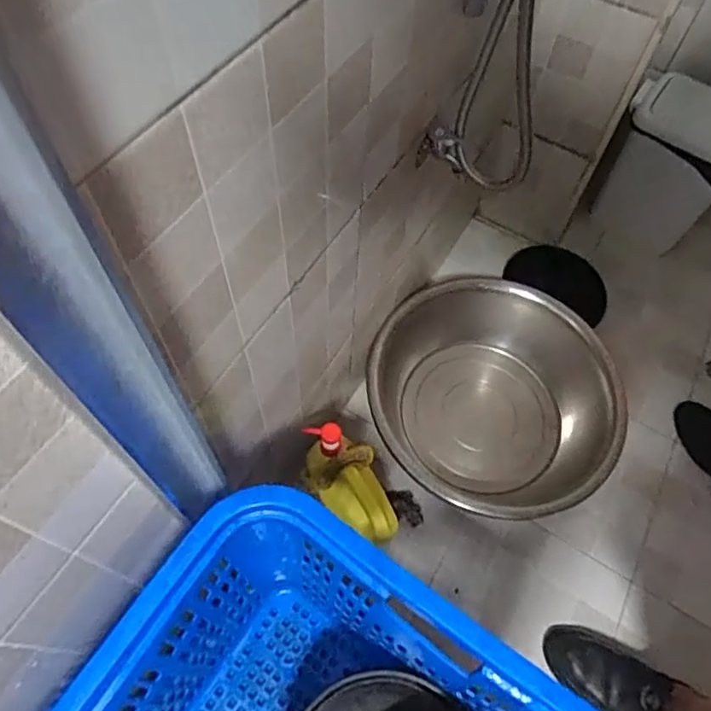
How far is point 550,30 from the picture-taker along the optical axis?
2.985ft

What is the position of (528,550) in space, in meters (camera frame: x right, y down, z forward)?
(0.308, 0.339, 1.090)

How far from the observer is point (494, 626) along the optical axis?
1013mm

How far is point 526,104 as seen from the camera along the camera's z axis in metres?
0.652

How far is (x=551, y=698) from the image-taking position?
0.534m

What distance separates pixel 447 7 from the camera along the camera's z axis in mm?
571

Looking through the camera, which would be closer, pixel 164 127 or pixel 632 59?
pixel 164 127

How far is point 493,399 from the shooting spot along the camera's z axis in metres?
1.213

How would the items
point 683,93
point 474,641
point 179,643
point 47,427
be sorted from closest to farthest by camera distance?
point 47,427, point 474,641, point 179,643, point 683,93

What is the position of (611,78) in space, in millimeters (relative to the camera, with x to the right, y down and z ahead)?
(465, -504, 1021)

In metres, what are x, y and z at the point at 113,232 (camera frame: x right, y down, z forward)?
(-0.140, -0.072, 0.338)

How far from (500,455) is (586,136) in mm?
653

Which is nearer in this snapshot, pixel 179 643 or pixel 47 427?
pixel 47 427

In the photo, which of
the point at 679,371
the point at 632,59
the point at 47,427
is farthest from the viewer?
the point at 679,371

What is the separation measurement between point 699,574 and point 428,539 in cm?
45.7

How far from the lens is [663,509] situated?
111.6 centimetres

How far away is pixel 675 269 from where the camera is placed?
1280mm

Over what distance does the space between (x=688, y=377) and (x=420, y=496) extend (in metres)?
0.607

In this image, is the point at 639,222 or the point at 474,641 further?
the point at 639,222

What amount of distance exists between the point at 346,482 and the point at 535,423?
51.1 centimetres

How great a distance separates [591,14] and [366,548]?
88.2 centimetres

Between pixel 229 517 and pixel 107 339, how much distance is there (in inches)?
10.45

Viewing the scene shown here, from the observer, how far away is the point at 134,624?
54.5 centimetres
